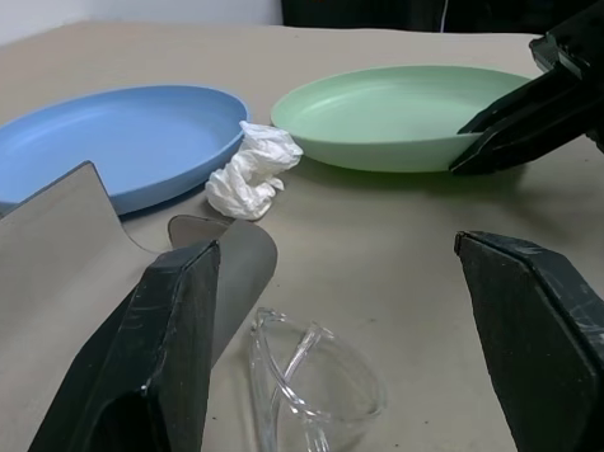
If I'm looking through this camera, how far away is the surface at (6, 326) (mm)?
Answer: 200 mm
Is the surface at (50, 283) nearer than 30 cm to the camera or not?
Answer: Yes
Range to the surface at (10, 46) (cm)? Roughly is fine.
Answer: 69 cm
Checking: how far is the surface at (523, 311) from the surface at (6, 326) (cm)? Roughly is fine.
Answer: 20 cm
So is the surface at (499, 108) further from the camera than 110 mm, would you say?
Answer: Yes
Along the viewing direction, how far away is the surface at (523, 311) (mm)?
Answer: 78 mm
